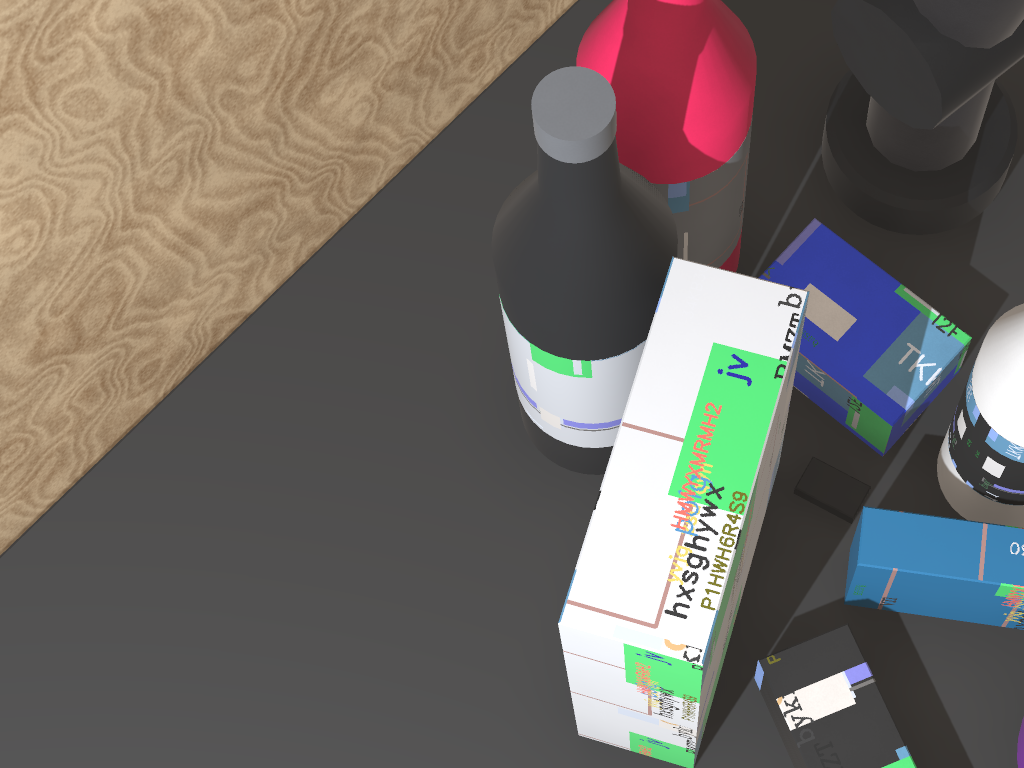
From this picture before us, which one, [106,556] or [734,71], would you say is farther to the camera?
[106,556]

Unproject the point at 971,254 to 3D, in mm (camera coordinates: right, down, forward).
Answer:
(231, -65, 1004)

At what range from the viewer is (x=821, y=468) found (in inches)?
37.73

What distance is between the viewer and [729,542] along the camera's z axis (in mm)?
741

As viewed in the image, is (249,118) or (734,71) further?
(249,118)

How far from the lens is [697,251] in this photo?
0.933 m

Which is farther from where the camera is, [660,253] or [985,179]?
[985,179]

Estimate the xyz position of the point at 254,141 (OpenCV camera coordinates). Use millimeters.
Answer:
(-156, -147, 1209)

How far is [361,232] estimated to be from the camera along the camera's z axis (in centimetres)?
103.1

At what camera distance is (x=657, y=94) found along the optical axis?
811 millimetres

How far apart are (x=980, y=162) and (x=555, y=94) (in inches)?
13.67

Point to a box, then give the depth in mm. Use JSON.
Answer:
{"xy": [865, 339], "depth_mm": 943}

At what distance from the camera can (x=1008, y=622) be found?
92.6 centimetres

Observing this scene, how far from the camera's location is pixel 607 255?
0.777m

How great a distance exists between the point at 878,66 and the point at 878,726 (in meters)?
0.295

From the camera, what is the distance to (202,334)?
1.327 meters

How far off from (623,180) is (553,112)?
0.071 meters

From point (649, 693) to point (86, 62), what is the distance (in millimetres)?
454
